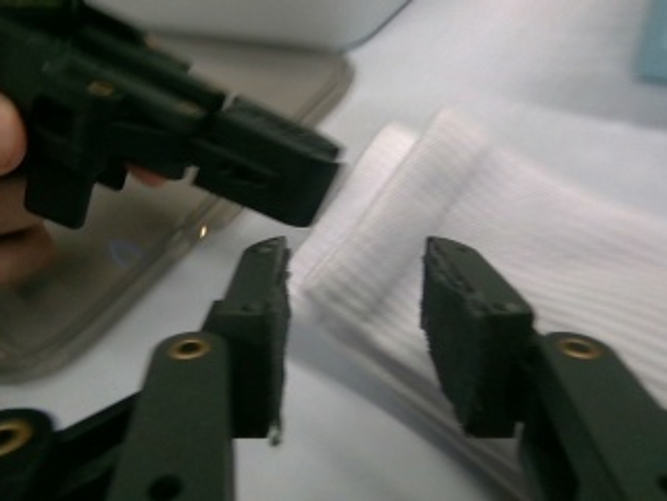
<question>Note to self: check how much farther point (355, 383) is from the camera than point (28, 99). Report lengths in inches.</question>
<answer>Close to 1.3 in.</answer>
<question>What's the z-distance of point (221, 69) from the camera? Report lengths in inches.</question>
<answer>11.5 in, roughly.</answer>
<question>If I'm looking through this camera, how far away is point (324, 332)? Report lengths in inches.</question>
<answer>It's 5.8 in away.</answer>
